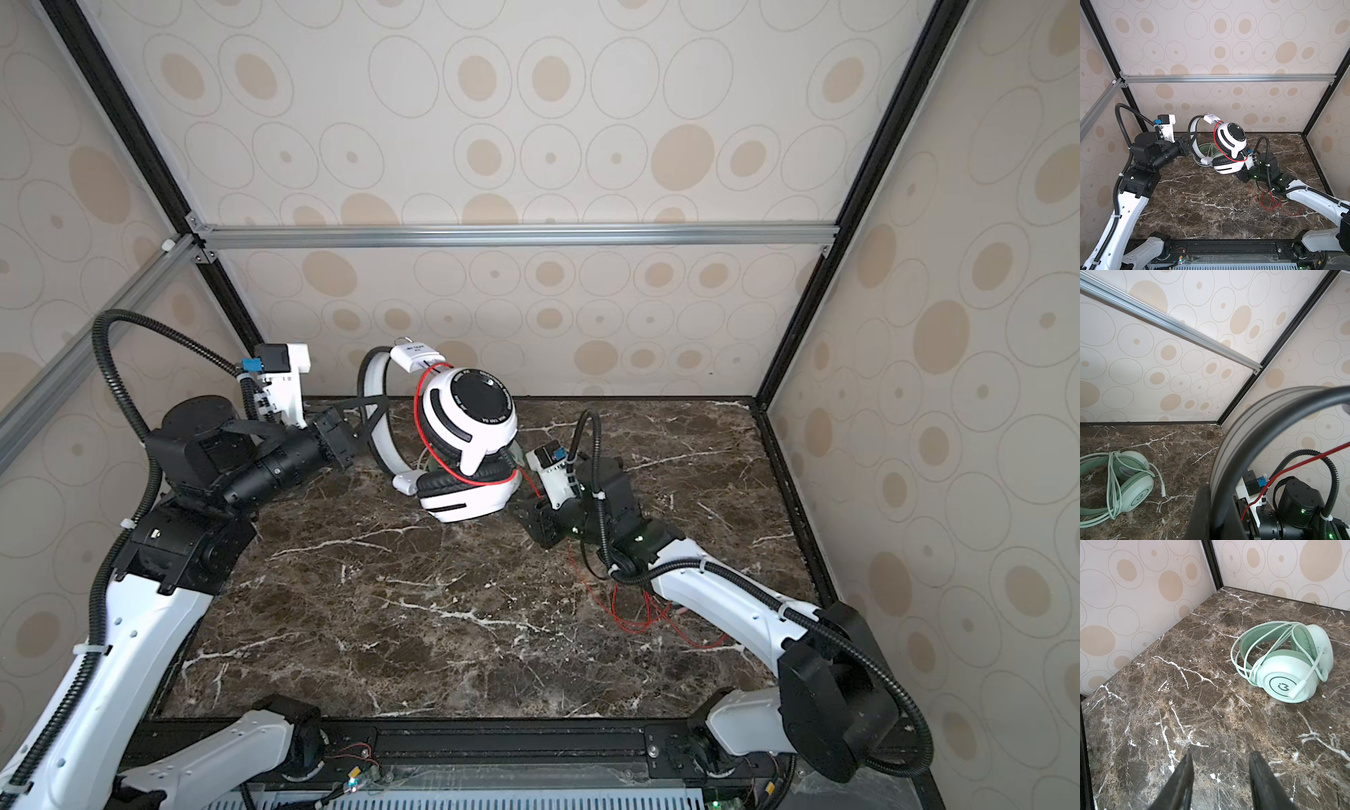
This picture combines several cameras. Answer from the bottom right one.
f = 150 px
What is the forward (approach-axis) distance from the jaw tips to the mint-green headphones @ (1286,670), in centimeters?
~15.7 cm.
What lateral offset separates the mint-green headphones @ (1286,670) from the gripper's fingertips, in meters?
0.107 m to the right.
